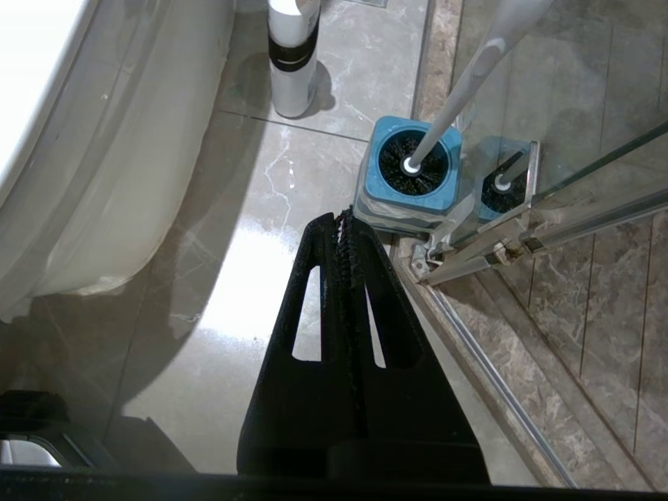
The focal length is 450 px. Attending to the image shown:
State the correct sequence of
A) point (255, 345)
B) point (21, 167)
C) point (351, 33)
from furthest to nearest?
point (351, 33) > point (255, 345) > point (21, 167)

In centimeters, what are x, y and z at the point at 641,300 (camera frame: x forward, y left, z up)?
(64.3, -41.1, -6.8)

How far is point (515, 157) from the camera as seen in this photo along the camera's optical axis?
1.236 ft

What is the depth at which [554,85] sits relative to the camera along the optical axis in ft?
1.107

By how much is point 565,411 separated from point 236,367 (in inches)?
16.53

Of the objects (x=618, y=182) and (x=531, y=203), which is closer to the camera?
(x=618, y=182)

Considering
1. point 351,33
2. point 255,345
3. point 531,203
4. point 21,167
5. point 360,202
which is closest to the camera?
point 21,167

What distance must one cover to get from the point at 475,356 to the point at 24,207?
1.687 feet

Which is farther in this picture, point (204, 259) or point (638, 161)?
point (204, 259)

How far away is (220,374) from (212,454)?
0.335ft

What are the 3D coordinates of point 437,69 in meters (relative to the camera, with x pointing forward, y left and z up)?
(0.648, -0.142, 0.255)

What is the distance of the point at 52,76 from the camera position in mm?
230

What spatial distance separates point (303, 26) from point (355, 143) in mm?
216

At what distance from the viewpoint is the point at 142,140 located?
443 mm

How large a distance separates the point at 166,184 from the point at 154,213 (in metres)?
0.040

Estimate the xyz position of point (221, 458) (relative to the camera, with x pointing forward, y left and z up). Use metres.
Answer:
(0.571, 0.149, -0.270)

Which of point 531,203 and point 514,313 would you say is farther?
point 514,313

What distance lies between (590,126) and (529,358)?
0.377m

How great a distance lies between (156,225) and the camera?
1.889 ft

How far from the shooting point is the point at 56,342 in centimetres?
57.4

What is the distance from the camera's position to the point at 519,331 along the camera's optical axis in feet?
1.979

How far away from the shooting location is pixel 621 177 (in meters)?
0.254

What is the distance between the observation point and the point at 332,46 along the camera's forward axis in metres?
0.684
